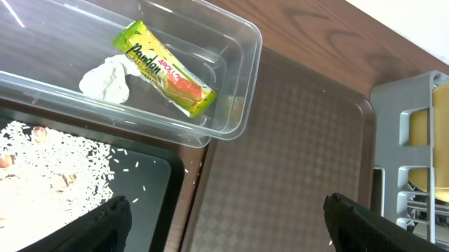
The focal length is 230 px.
What's the left-right and up-down distance between where the gripper is pointing and the green-and-yellow wrapper? Left: 7.7 cm, then up: 1.1 cm.
How far to the side of the end effector does the black tray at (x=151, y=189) lie? Left: 9.2 cm.
What is the projected distance from the fingertips to the black tray along the approach direction? 14.8 cm.
